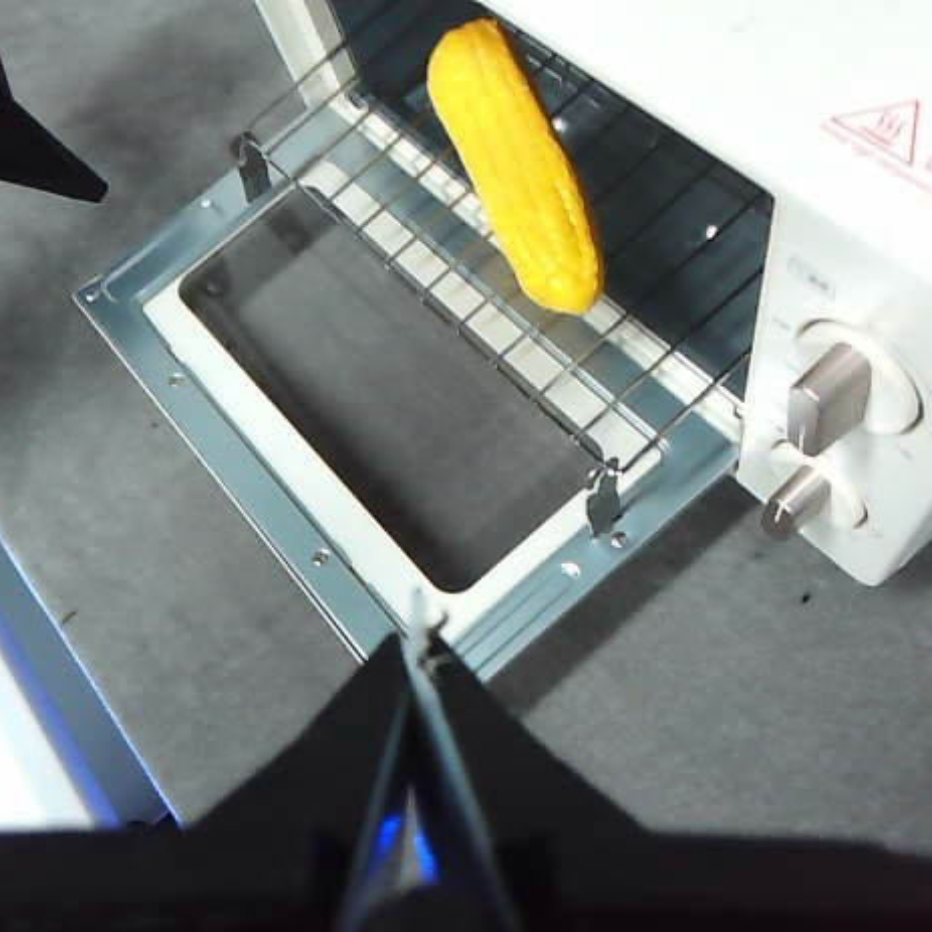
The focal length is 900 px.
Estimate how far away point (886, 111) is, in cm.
20.2
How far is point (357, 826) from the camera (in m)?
0.079
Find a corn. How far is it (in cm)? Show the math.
Position in the image: (492, 115)
Edges: (476, 190), (563, 149)
Apparent span = √((563 - 476)² + (190 - 149)²) = 96 px
Actual span ≈ 3.6 cm
Depth = focal length × actual span / apparent span = 900 × 3.6 / 96 = 33.8 cm
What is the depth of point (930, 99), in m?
0.200
